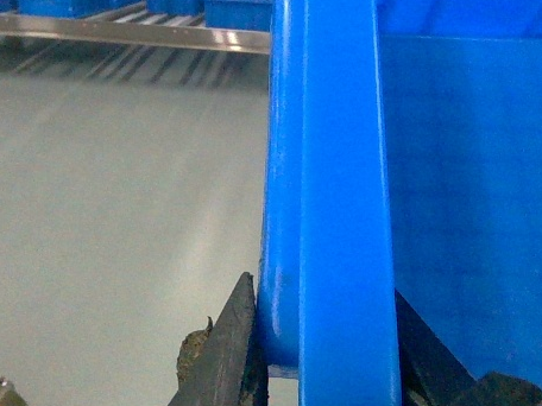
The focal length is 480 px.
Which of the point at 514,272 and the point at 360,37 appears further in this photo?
the point at 514,272

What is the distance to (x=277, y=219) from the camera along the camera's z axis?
0.310 ft

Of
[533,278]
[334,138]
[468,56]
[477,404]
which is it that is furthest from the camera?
[468,56]

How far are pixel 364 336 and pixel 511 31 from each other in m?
0.266

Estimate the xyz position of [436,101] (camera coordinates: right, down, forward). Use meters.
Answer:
(0.098, -0.060, 0.282)

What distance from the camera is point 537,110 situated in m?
0.282

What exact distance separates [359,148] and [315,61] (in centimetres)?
2.1

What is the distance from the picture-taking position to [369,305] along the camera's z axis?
0.247 ft

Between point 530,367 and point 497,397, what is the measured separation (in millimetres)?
187

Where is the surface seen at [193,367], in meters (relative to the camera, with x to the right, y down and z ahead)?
(-0.012, 0.025, 0.076)

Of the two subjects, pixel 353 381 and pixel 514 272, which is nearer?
pixel 353 381

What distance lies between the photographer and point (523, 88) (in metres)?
0.286

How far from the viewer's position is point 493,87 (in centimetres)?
28.5

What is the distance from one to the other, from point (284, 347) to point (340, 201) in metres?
0.027

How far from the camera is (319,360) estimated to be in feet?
0.237

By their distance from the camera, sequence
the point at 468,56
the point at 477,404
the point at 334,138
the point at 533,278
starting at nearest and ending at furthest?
the point at 477,404
the point at 334,138
the point at 533,278
the point at 468,56

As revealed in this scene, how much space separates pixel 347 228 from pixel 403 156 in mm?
201

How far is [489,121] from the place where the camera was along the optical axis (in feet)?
0.917

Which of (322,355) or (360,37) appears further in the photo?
(360,37)

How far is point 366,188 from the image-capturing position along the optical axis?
0.083 metres

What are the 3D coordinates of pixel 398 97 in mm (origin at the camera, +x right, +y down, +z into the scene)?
(75, -62, 280)

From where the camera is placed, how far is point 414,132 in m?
0.275
